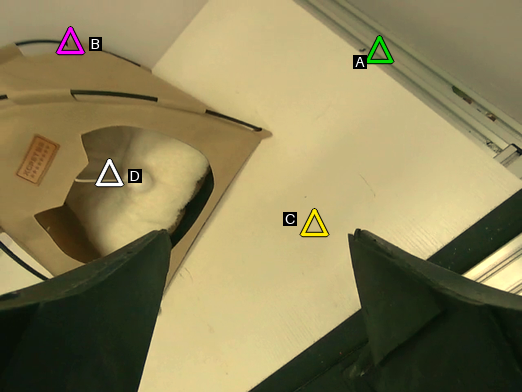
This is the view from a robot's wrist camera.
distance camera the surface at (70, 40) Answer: 62.7cm
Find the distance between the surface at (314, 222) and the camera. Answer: 49.9cm
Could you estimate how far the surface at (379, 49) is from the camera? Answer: 51.9cm
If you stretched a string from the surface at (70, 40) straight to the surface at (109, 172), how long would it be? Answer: 29.6cm
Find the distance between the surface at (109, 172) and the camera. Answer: 56.7cm
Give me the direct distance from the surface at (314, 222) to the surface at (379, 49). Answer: 30.4cm
